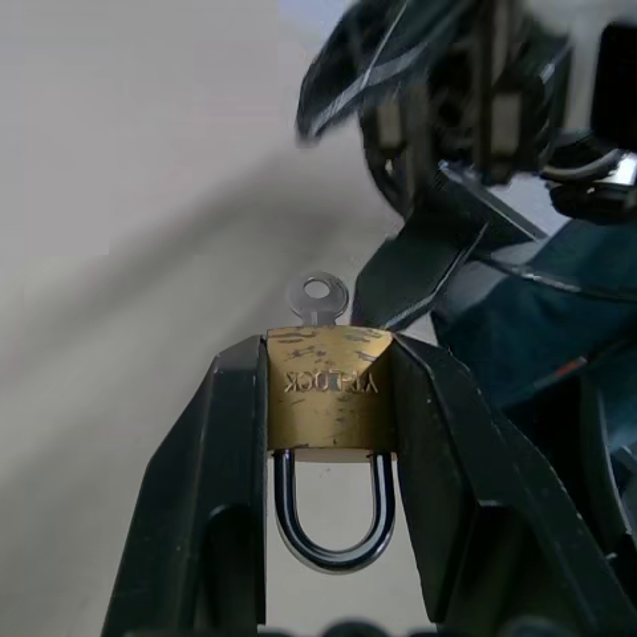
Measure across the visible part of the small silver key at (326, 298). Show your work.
Real span ≈ 1.3 cm
Edge pixels: (288, 298), (348, 298)
Span in the image = 348 - 288 = 60 px
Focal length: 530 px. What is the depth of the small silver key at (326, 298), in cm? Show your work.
Distance from the camera = focal length × real span / span in the image = 530 × 1.3 / 60 = 11.5 cm
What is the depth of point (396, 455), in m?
0.091
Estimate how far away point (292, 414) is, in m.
0.089
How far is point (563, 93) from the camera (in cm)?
15.6
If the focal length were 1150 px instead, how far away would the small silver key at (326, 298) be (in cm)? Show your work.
Distance from the camera = focal length × real span / span in the image = 1150 × 1.3 / 60 = 24.9 cm
